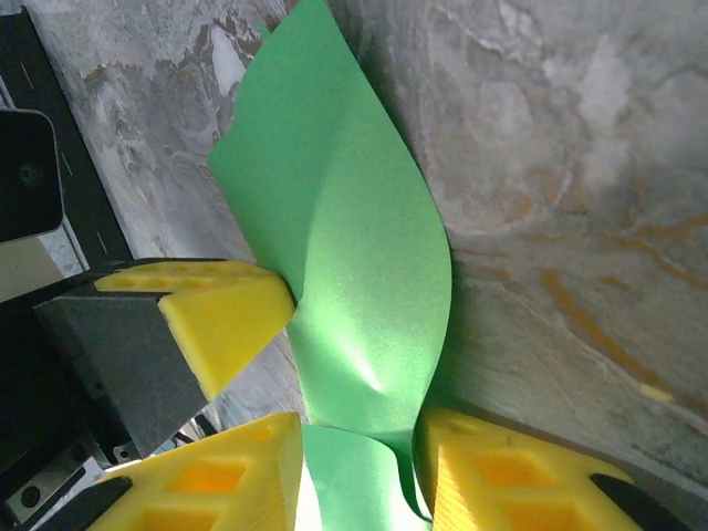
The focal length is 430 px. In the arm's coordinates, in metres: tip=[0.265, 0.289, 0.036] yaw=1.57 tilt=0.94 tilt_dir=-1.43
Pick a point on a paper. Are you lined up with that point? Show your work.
Paper: pixel (354, 254)
Spot straight below the gripper: (408, 397)
Error right in the image ≈ -0.019 m
Error up in the image ≈ 0.030 m
Image right, in the arm's axes = (cos(yaw), sin(yaw)) = (cos(1.57), sin(1.57)) = (0.001, 1.000)
Image up, in the arm's axes = (-sin(yaw), cos(yaw)) = (-1.000, 0.001)
Move = error right × image right + error up × image up = -0.019 × (0.001, 1.000) + 0.030 × (-1.000, 0.001) = (-0.030, -0.019) m
Target = tip + move = (0.265, 0.289) + (-0.030, -0.019) = (0.235, 0.270) m
Length of the move = √((-0.030)² + (-0.019)²) = 0.036 m
Lined up (within 0.02 m)? 0.036 ≥ 0.02, so no
